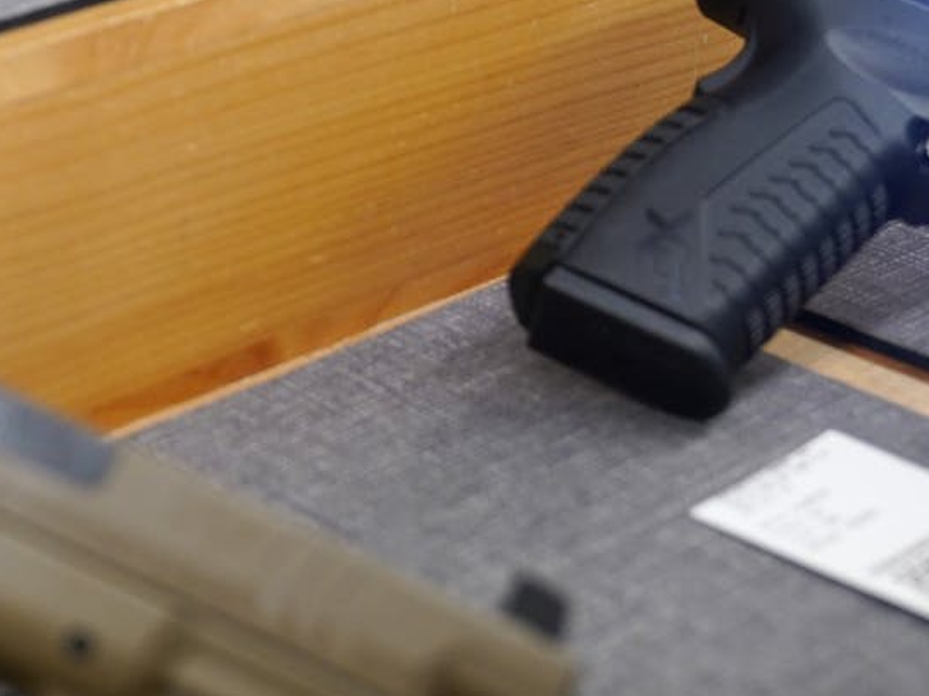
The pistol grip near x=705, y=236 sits 0.948 meters from the camera.
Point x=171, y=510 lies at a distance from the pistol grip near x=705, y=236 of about 0.213 meters.
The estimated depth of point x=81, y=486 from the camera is 0.785 meters.
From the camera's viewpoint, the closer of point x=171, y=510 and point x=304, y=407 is point x=171, y=510.
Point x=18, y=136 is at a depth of 0.951 meters.
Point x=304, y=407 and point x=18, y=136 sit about 0.092 meters from each other.
